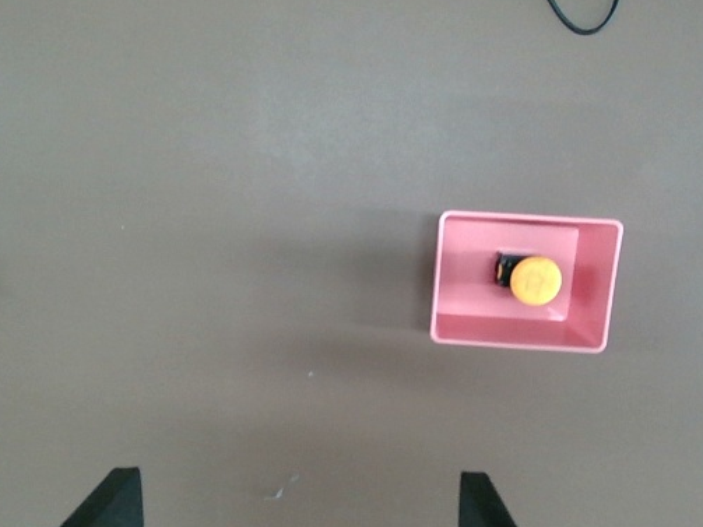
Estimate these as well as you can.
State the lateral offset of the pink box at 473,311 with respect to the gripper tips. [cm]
Estimate: 13.9 cm right.
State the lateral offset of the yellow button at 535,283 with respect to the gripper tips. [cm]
Estimate: 16.6 cm right.
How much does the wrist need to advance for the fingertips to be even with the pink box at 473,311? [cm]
I'd say 35.1 cm.
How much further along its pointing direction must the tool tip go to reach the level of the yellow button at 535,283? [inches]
Close to 10.4 in.
